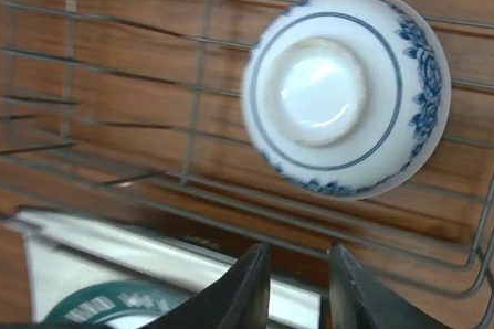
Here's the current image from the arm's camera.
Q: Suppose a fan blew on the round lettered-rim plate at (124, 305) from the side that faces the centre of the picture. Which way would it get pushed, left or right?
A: Left
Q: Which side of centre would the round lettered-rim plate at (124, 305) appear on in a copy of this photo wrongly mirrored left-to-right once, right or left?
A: Right
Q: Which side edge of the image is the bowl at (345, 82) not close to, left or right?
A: Left
